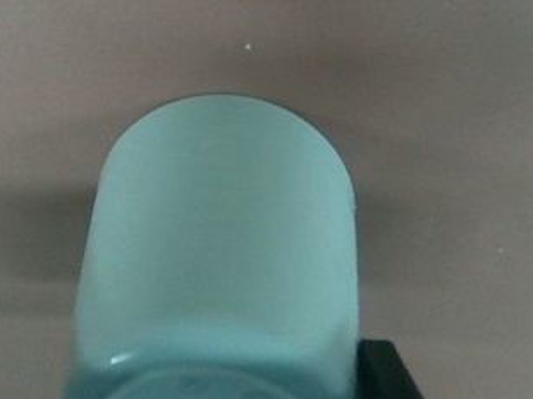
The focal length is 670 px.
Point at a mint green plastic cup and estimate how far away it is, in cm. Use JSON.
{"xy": [210, 392], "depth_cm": 11.9}
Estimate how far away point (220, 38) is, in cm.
17.4
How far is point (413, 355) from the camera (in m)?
0.213
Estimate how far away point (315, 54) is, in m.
0.174
